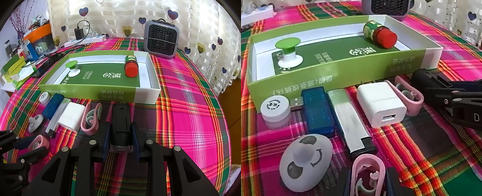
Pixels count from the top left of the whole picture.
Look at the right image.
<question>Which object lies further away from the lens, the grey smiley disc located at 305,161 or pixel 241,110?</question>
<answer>pixel 241,110</answer>
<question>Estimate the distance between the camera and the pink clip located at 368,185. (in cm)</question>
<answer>10.7</answer>
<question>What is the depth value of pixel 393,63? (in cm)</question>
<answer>20.4</answer>
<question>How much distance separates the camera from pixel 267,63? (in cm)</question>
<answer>22.9</answer>
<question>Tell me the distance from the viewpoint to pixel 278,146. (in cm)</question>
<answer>13.4</answer>
